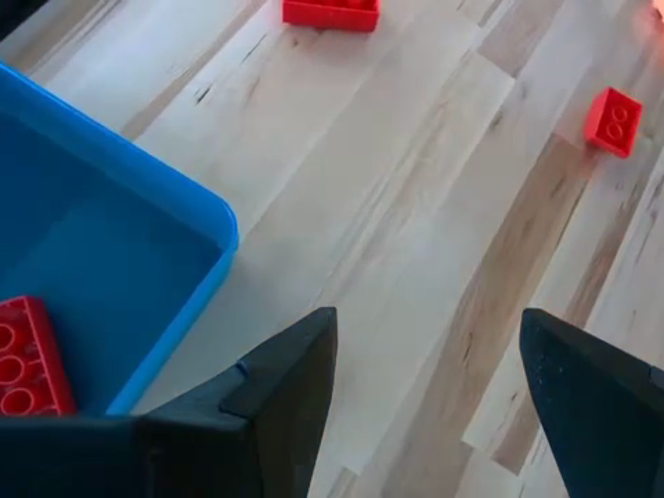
If you want to line up with the red brick at (2, 361), is it a left or a right move?
Answer:
left
Gripper vs the red brick at (2, 361) in the camera picture: move up or move down to point straight at it?
Answer:
down
Give the depth of the red brick at (2, 361) relative to the camera. (in millimeters)
Answer:
211
